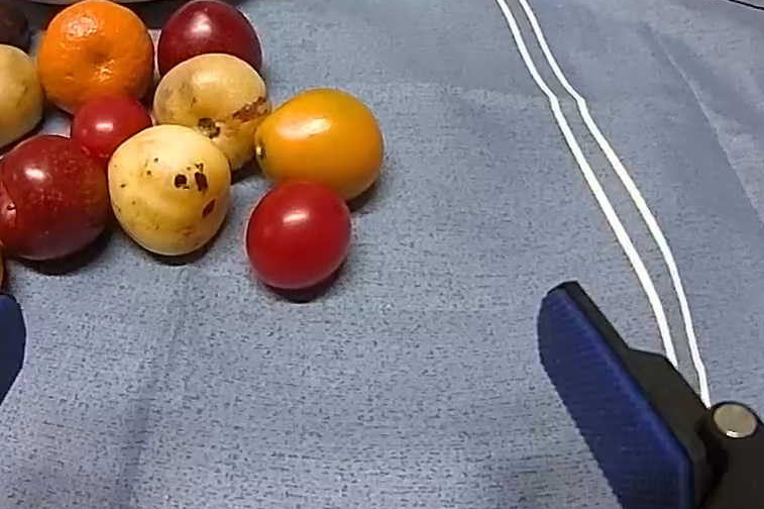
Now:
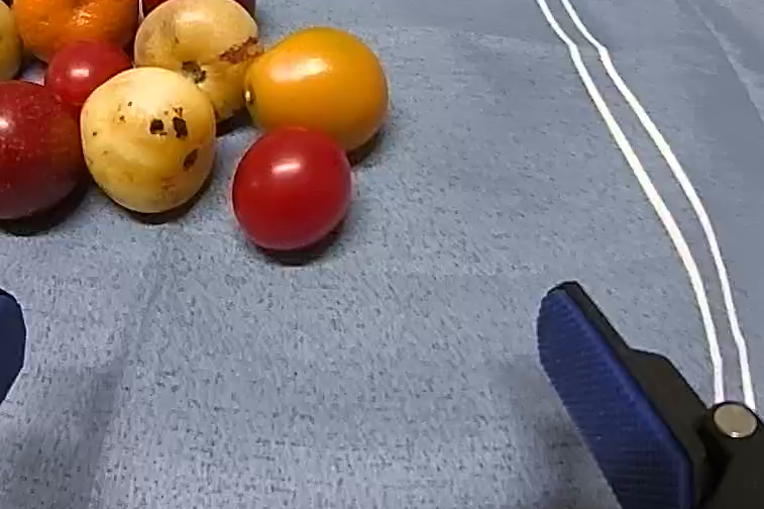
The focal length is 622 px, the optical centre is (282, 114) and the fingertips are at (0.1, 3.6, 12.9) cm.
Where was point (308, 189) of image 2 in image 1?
[314, 236]
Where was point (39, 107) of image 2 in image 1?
[73, 162]
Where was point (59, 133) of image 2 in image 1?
[91, 185]
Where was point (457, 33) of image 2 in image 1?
[445, 88]
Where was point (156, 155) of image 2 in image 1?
[180, 205]
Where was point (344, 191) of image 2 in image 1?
[345, 237]
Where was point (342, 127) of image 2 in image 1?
[342, 180]
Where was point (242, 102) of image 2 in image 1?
[253, 155]
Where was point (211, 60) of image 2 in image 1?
[225, 118]
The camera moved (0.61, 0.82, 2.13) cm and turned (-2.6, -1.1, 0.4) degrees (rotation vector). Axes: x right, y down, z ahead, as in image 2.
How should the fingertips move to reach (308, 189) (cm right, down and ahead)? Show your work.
Same point in image 1: (314, 236)
Lens distortion: small
Without the rotation = (314, 236) rotated by (2.6, 1.1, -0.4) degrees = (326, 207)
Parallax in x = 326 − 308 = 18 px
Pixels from centre = 326 − 282 = 44 px
Depth = (focal length × move right − pixels from centre × move ahead) ÷ parallax = (622 × 0.61 − 44 × 2.13) ÷ 18 = (379.42 − 93.72) ÷ 18 = 285.7 ÷ 18 = 15.9 cm
Right of the camera = (x − centre x) × depth ÷ focal length = (308 − 282) × 15.9 ÷ 622 = 0.7 cm
Down from the camera = (y − centre y) × depth ÷ focal length = (189 − 114) × 15.9 ÷ 622 = 1.9 cm
From the fingertips = (right, down, depth) − fingertips = (0.7, 1.9, 15.9) − (0.1, 3.6, 12.9) = (0.6, -1.7, 3.0) cm
Between the fingers? no
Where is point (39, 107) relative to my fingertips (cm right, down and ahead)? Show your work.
Same point in image 1: (73, 162)
Lens distortion: small
Without the rotation = (73, 162) rotated by (2.6, 1.1, -0.4) degrees = (87, 135)
Parallax in x = 87 − 39 = 48 px
Pixels from centre = 87 − 282 = -195 px
Depth = (focal length × move right − pixels from centre × move ahead) ÷ parallax = (622 × 0.61 − (-195) × 2.13) ÷ 48 = (379.42 − (-415.35)) ÷ 48 = 794.77 ÷ 48 = 16.6 cm
Right of the camera ≈ -6.8 cm
Down from the camera ≈ -0.2 cm
From the fingertips = (right, down, depth) − fingertips = (-6.8, -0.2, 16.6) − (0.1, 3.6, 12.9) = (-6.9, -3.8, 3.7) cm
Between the fingers? no
